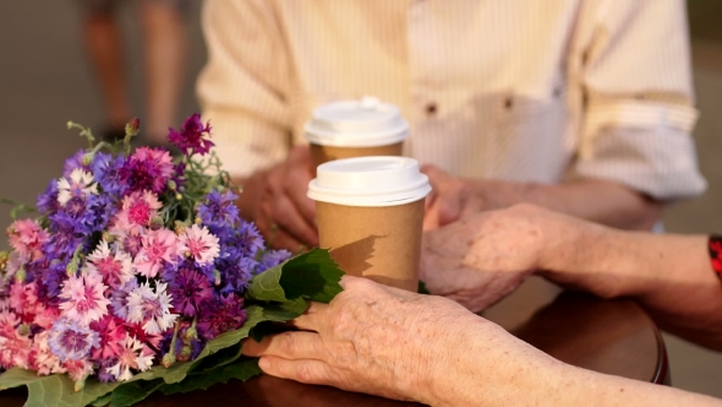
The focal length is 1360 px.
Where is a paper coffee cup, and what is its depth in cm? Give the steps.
Position in the image: (372, 216)
Opposite edges: (349, 158), (404, 288)
Size in the image = √((404 − 349)² + (288 − 158)²) = 141 px
Physical size ≈ 10.6 cm
Depth = focal length × physical size / size in the image = 1360 × 10.6 / 141 = 102.2 cm
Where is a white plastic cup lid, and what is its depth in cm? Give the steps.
Position in the image: (370, 182)
Opposite edges: (308, 183), (427, 180)
Size in the image = √((427 − 308)² + (183 − 180)²) = 119 px
Physical size ≈ 8.8 cm
Depth = focal length × physical size / size in the image = 1360 × 8.8 / 119 = 100.6 cm
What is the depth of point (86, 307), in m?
0.980
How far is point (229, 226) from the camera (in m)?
1.024
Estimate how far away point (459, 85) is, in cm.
152.5
